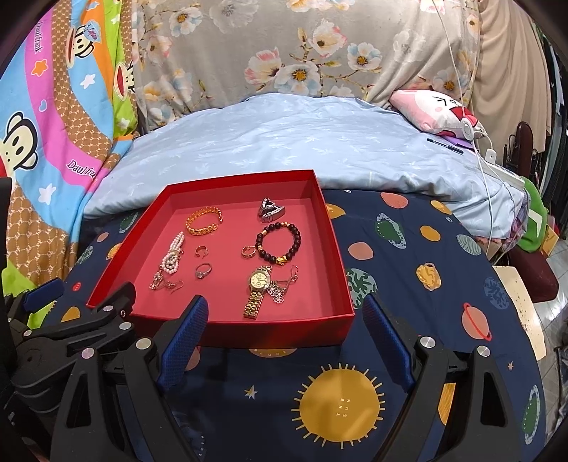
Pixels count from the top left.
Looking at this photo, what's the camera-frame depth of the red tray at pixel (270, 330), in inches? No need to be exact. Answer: Approximately 6 inches.
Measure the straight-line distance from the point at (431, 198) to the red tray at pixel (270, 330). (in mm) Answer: That's roughly 375 millimetres.
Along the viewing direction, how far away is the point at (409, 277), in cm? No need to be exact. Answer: Close to 21 centimetres.
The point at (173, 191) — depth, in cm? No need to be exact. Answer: The depth is 33 centimetres.
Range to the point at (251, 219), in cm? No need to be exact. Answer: The camera is 32 centimetres from the point at (251, 219).
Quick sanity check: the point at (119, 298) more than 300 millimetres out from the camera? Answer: no
